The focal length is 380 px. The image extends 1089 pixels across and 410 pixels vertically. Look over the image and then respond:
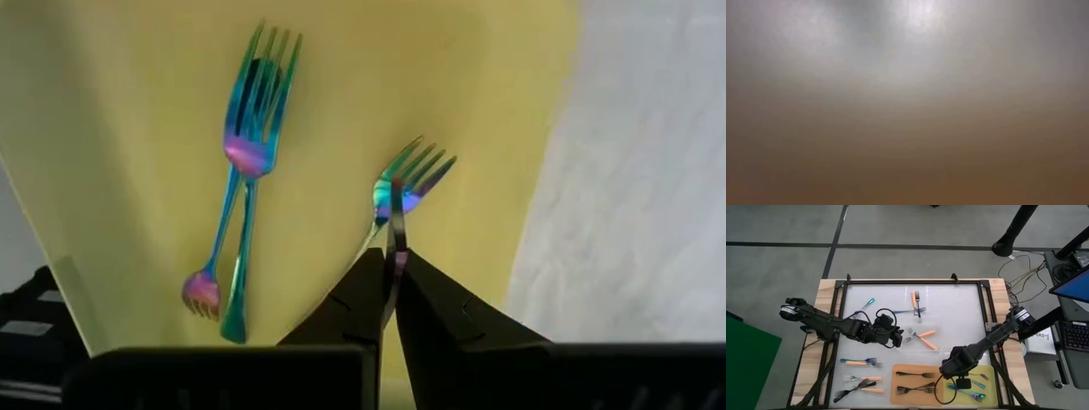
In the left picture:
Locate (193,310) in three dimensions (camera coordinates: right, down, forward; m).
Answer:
(-0.108, 0.067, 0.243)

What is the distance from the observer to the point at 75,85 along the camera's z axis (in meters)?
0.180

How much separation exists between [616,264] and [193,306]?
0.812ft

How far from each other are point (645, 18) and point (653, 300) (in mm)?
152

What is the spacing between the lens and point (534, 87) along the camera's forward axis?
167 mm

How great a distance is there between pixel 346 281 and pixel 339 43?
121mm

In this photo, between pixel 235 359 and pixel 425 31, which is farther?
pixel 425 31

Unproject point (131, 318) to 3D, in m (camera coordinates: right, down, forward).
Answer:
(-0.137, 0.067, 0.224)

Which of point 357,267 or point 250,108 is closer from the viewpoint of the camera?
point 357,267

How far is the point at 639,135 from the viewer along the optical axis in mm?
172

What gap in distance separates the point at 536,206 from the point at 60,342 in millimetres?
401

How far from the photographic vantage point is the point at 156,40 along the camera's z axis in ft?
0.579

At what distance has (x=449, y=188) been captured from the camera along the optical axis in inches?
7.58

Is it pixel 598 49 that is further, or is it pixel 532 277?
pixel 532 277

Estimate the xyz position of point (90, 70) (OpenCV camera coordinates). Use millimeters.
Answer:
(-132, -65, 182)

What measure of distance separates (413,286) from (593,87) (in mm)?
137

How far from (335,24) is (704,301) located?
0.797ft

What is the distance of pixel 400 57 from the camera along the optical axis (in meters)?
0.167

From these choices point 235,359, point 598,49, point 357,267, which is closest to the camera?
point 235,359

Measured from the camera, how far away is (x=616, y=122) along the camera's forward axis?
6.70 inches

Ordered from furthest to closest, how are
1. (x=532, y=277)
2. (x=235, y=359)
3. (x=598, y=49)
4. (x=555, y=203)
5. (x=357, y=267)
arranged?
(x=532, y=277) > (x=555, y=203) > (x=598, y=49) > (x=357, y=267) > (x=235, y=359)

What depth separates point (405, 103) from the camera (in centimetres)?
17.6

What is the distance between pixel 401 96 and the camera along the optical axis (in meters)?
0.175
